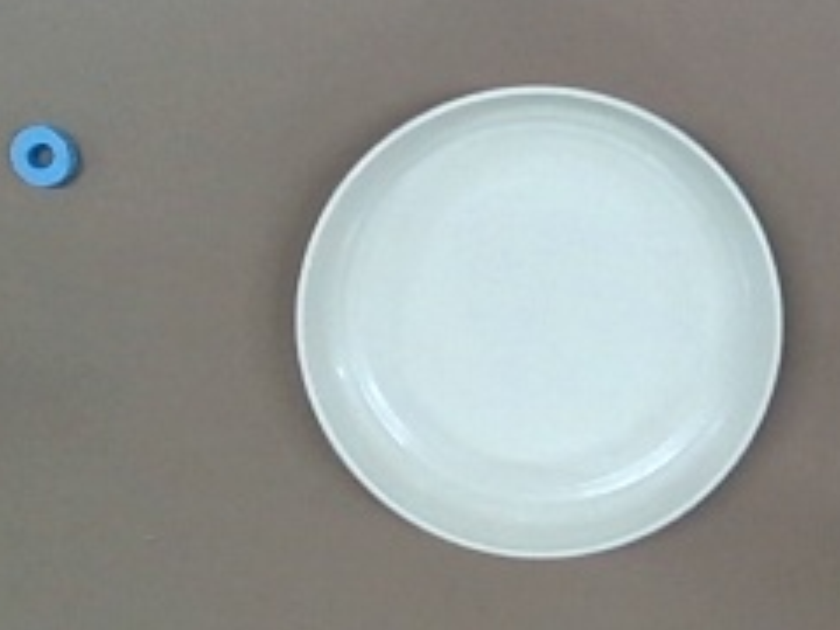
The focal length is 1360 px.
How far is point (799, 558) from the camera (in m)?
0.60
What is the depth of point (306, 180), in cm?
56.9
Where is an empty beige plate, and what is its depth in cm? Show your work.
Pixel: (537, 323)
Endpoints: (295, 323), (782, 323)
Size in pixels = 782 - 295 = 487 px
Actual size ≈ 20.0 cm
Depth = focal length · actual size / size in pixels = 1360 · 20.0 / 487 = 55.9 cm
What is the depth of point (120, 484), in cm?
59.5
